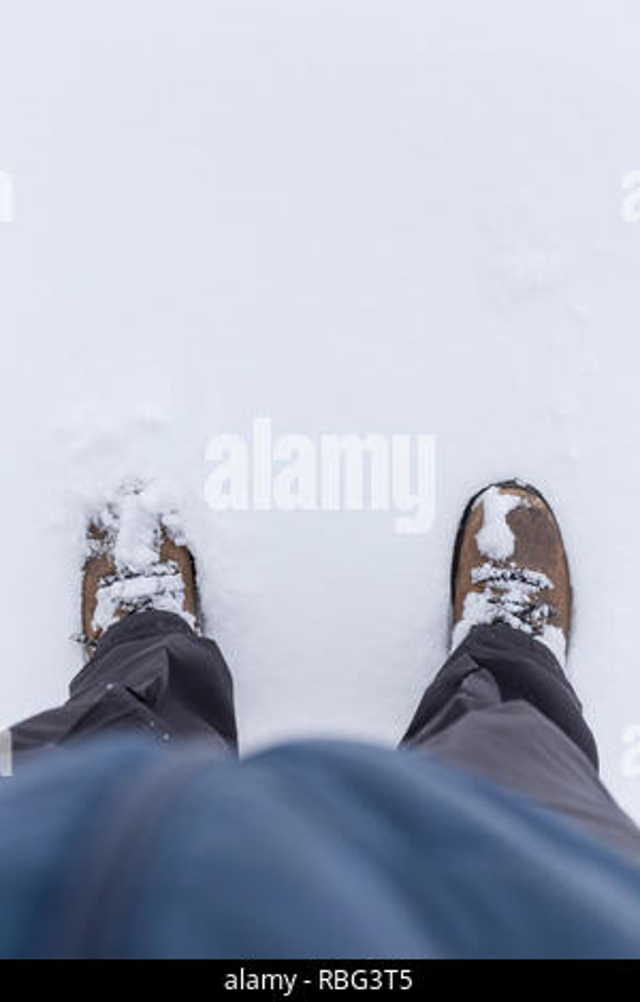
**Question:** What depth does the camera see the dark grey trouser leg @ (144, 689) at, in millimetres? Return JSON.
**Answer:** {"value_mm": 1011}

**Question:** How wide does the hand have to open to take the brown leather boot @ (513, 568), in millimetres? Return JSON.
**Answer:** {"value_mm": 104}

